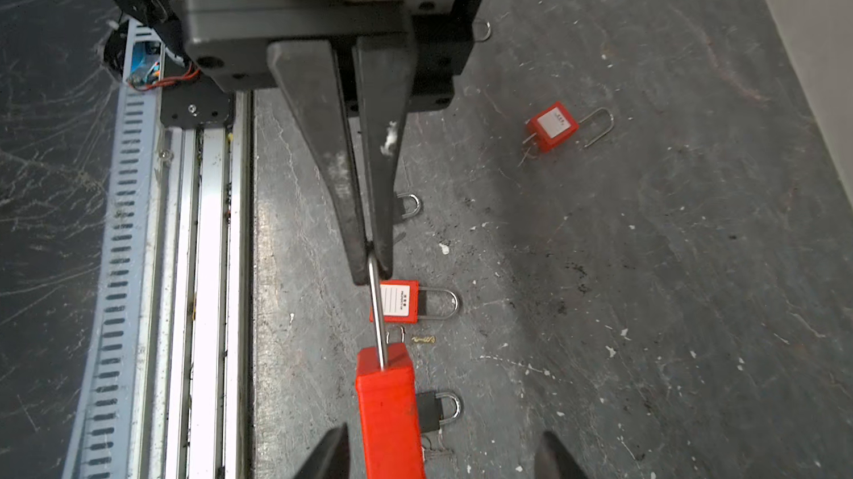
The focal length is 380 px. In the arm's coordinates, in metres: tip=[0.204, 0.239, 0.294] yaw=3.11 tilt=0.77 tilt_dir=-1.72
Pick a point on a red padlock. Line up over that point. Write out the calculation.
Red padlock: pixel (392, 437)
Spot straight below the gripper: (422, 421)
Offset right in the picture ≈ -0.010 m
Offset up in the picture ≈ -0.004 m
Picture right, in the arm's axes = (cos(yaw), sin(yaw)) = (cos(3.11), sin(3.11)) = (-1.000, 0.032)
Picture up, in the arm's axes = (-sin(yaw), cos(yaw)) = (-0.032, -1.000)
Move = offset right × picture right + offset up × picture up = -0.010 × (-1.000, 0.032) + (-0.004) × (-0.032, -1.000) = (0.010, 0.004) m
Goal = tip + move = (0.204, 0.239) + (0.010, 0.004) = (0.214, 0.243) m
Length of the move = √(0.010² + 0.004²) = 0.011 m
Lined up to begin with (within 0.02 m)? 0.011 < 0.02, so yes
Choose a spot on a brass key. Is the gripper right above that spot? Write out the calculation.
Brass key: pixel (424, 340)
Spot straight below the gripper: (422, 421)
Offset right in the picture ≈ 0.023 m
Offset up in the picture ≈ 0.034 m
Picture right, in the arm's axes = (cos(yaw), sin(yaw)) = (cos(3.11), sin(3.11)) = (-1.000, 0.032)
Picture up, in the arm's axes = (-sin(yaw), cos(yaw)) = (-0.032, -1.000)
Move = offset right × picture right + offset up × picture up = 0.023 × (-1.000, 0.032) + 0.034 × (-0.032, -1.000) = (-0.024, -0.033) m
Goal = tip + move = (0.204, 0.239) + (-0.024, -0.033) = (0.180, 0.206) m
Length of the move = √((-0.024)² + (-0.033)²) = 0.041 m
Lined up (within 0.02 m)? 0.041 ≥ 0.02, so no
